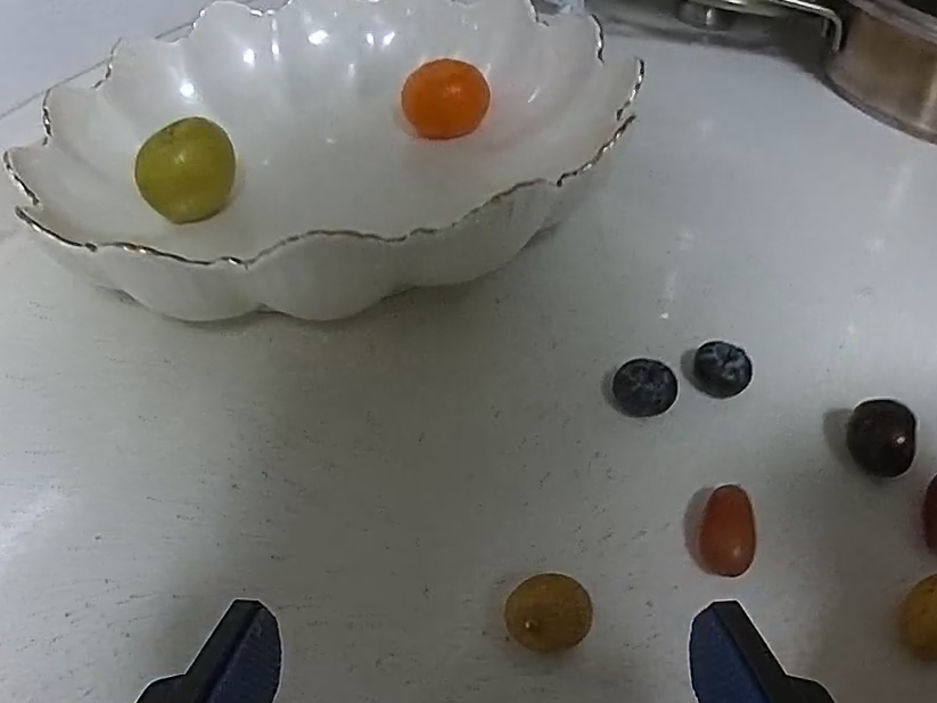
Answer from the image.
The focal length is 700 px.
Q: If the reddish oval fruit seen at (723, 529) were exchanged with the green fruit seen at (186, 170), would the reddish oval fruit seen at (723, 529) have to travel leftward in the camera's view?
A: Yes.
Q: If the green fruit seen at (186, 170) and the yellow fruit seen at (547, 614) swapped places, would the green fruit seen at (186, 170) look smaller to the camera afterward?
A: No.
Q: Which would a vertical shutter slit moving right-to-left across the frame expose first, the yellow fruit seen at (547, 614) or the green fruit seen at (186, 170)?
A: The yellow fruit.
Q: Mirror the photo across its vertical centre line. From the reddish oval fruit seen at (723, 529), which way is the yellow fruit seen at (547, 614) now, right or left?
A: Right.
